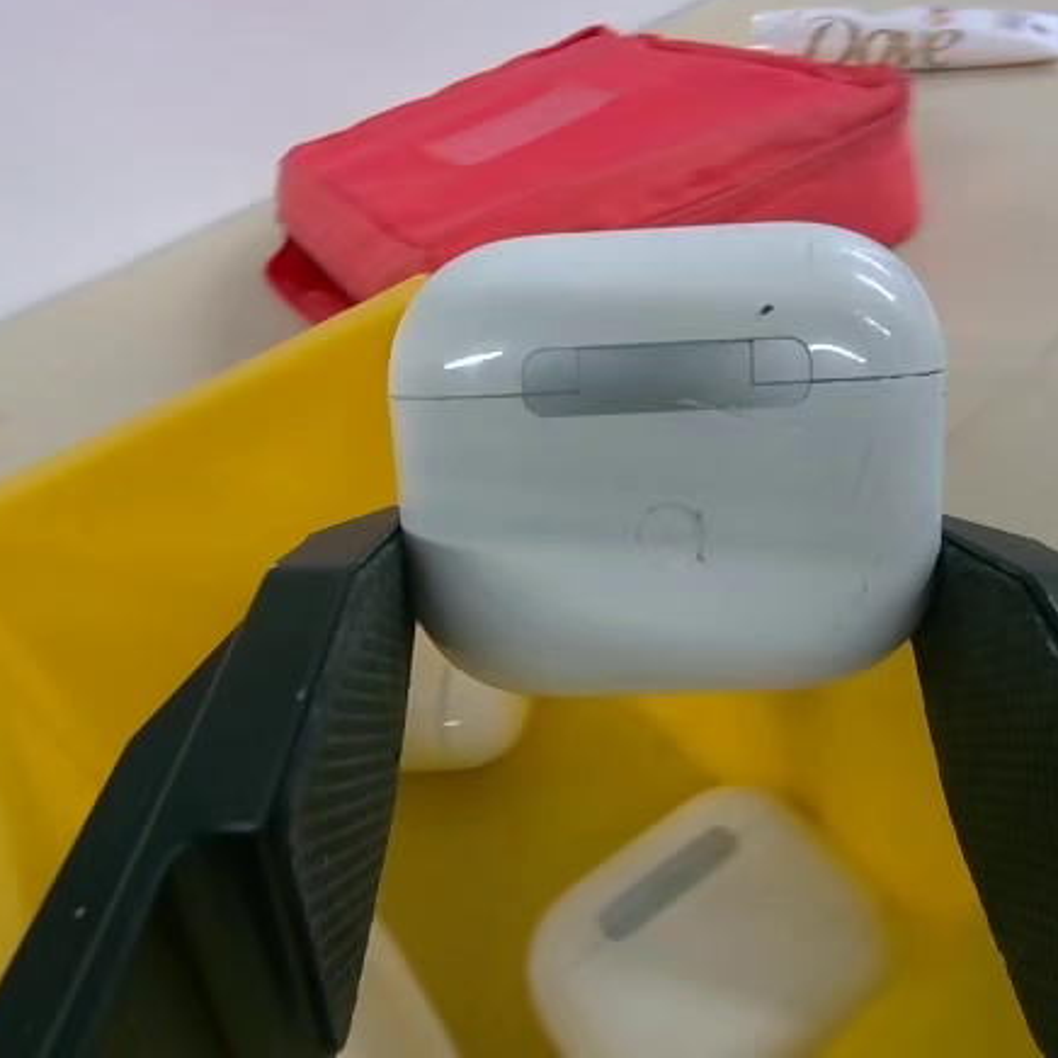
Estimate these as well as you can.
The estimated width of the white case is 5.0 cm.
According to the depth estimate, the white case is 8.6 cm from the camera.
